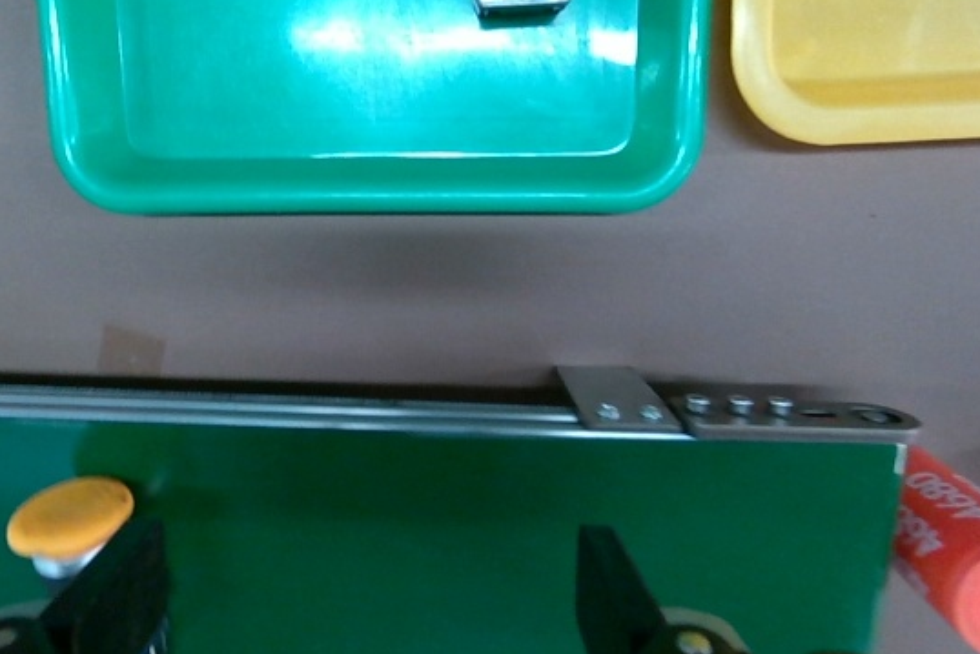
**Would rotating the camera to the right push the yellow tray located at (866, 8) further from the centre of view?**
No

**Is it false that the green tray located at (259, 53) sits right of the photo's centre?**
Yes

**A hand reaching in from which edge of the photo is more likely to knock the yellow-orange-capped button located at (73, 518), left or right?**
Left

